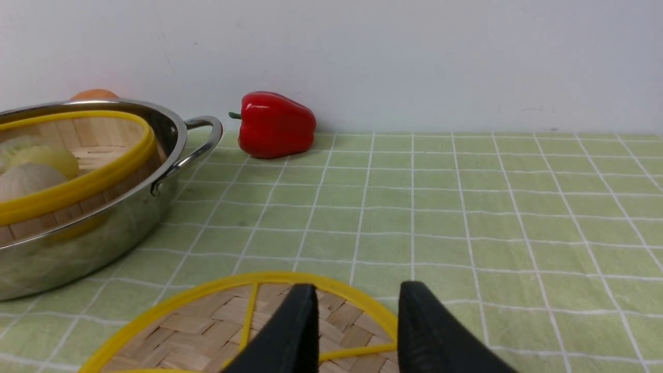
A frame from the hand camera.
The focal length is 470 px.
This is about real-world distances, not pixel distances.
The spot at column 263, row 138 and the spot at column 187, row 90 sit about 5.7 inches from each other.
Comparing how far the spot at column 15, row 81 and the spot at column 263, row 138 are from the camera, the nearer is the spot at column 263, row 138.
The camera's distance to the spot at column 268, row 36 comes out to 21.6 inches.
